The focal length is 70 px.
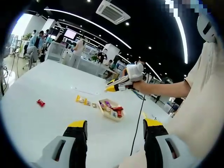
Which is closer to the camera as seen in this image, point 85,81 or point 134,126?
point 134,126

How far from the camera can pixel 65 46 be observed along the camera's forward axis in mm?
1435

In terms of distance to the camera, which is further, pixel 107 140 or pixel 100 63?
pixel 100 63

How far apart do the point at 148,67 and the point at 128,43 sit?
7.795 ft

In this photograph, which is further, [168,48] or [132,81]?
[168,48]

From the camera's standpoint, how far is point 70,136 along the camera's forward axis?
5.9cm

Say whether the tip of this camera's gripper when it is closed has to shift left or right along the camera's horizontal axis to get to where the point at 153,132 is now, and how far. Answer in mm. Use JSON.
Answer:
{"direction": "right", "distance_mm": 47}

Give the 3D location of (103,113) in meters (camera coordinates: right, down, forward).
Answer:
(-0.060, 0.166, 0.417)

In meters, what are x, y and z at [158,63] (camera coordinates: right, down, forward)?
(2.997, -1.505, 4.239)

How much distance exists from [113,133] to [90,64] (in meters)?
1.240

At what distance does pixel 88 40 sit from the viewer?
202.30 inches

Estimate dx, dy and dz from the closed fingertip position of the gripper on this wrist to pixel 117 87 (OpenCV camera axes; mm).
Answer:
(18, -46, 228)

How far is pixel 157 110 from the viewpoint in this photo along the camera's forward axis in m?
1.153

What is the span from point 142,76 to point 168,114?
1.654m

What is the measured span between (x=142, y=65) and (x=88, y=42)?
6.454m

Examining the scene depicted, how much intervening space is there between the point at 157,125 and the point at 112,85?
1.045 ft

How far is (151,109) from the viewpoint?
1.024 meters

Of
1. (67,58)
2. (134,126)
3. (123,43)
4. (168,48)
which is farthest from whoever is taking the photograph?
(123,43)

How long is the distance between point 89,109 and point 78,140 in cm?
38.2

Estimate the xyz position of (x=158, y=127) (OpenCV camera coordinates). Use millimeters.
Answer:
(57, 53, 70)

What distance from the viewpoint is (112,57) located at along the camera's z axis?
5.254 m

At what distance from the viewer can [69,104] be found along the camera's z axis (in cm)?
34.8

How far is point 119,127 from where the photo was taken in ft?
1.286

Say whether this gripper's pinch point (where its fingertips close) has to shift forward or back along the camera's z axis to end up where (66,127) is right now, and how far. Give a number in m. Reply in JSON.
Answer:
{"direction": "forward", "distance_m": 0.098}

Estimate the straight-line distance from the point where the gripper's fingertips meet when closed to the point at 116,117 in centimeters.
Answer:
35.1

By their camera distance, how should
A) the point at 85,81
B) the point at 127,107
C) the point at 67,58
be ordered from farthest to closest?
the point at 67,58
the point at 85,81
the point at 127,107

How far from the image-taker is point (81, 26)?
3.495 metres
